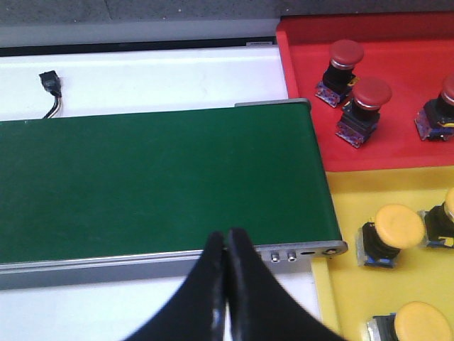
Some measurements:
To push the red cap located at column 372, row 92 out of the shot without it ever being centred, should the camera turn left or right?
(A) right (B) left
(B) left
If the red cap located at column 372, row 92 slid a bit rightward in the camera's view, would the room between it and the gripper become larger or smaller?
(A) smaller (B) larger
(B) larger
